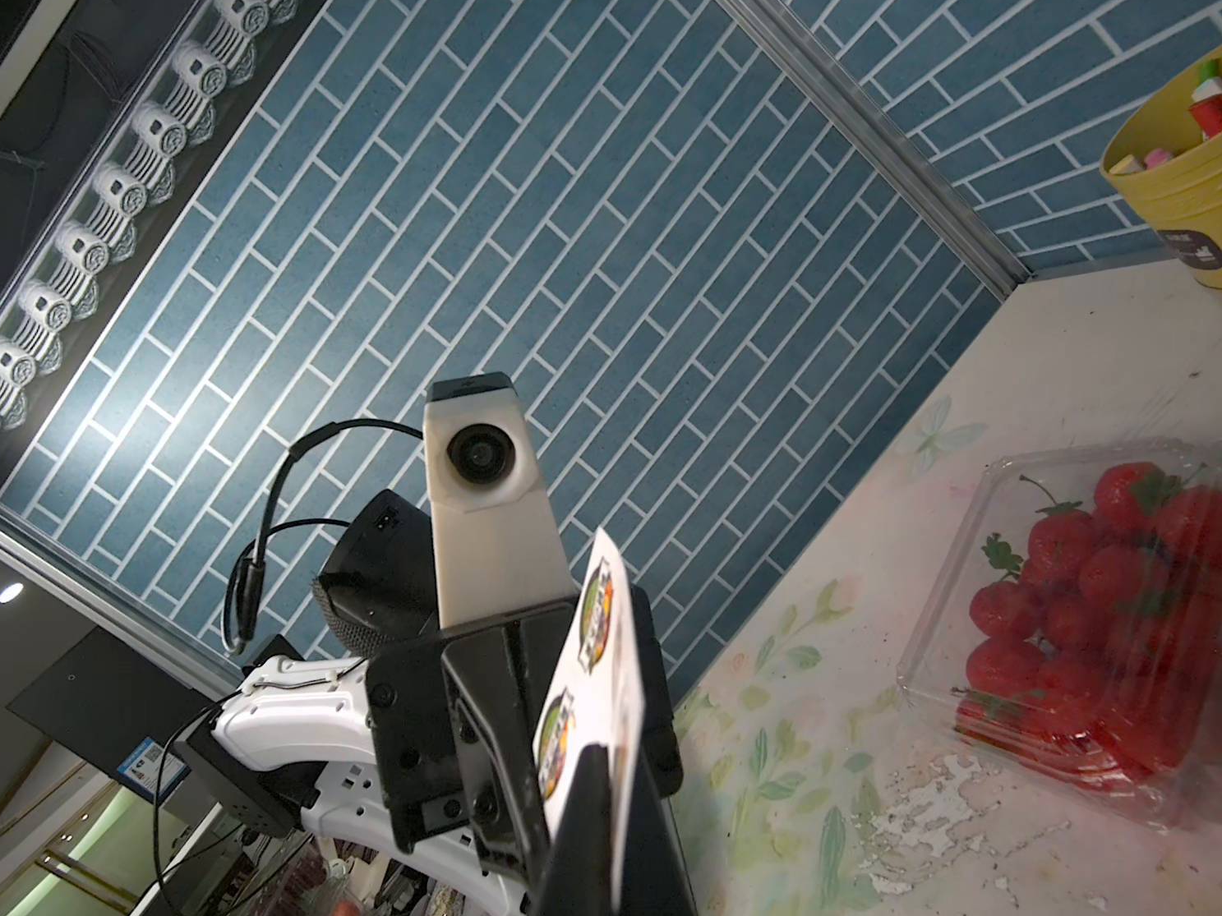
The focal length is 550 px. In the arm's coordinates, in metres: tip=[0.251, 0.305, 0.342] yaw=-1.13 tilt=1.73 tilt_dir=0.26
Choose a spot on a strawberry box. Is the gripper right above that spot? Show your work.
Strawberry box: at (1087, 644)
Where the gripper would land: below the picture
Error right in the picture ≈ 0.105 m
Error up in the picture ≈ 0.211 m
Picture right, in the arm's axes = (cos(yaw), sin(yaw)) = (cos(-1.13), sin(-1.13)) = (0.427, -0.904)
Picture up, in the arm's axes = (-sin(yaw), cos(yaw)) = (0.904, 0.427)
Move = error right · picture right + error up · picture up = 0.105 · (0.427, -0.904) + 0.211 · (0.904, 0.427) = (0.236, -0.005) m
Target = tip + move = (0.251, 0.305) + (0.236, -0.005) = (0.487, 0.300) m
Distance to move = √(0.236² + (-0.005)²) = 0.236 m
Lined up (within 0.02 m)? 0.236 ≥ 0.02, so no
